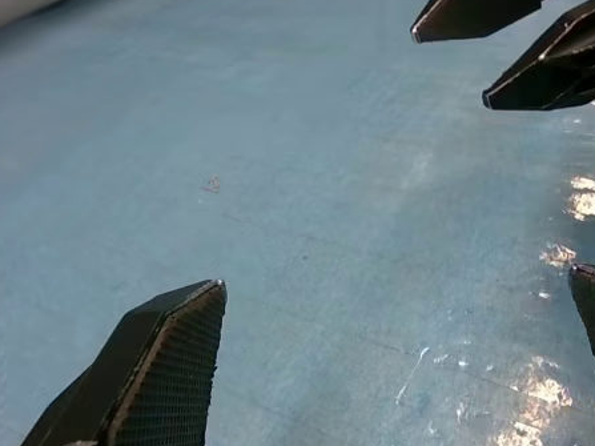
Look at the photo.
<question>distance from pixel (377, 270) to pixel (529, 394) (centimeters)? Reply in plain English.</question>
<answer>A straight line from pixel (377, 270) to pixel (529, 394) would be 6.5 centimetres long.</answer>
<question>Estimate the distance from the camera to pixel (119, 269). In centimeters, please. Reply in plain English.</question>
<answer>As far as I can tell, pixel (119, 269) is 20.9 centimetres from the camera.</answer>
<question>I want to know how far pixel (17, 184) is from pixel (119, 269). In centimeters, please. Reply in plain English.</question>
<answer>Between pixel (17, 184) and pixel (119, 269), the distance is 10.2 centimetres.</answer>
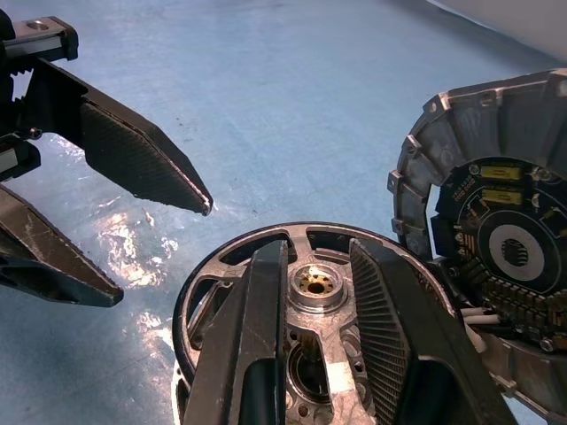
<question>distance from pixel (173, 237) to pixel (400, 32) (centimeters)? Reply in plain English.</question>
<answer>A straight line from pixel (173, 237) to pixel (400, 32) would be 43.5 centimetres long.</answer>
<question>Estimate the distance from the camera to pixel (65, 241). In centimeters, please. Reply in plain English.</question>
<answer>As far as I can tell, pixel (65, 241) is 8.6 centimetres from the camera.</answer>
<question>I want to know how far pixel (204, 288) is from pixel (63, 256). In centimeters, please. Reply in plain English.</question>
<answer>Between pixel (204, 288) and pixel (63, 256), the distance is 4.2 centimetres.</answer>
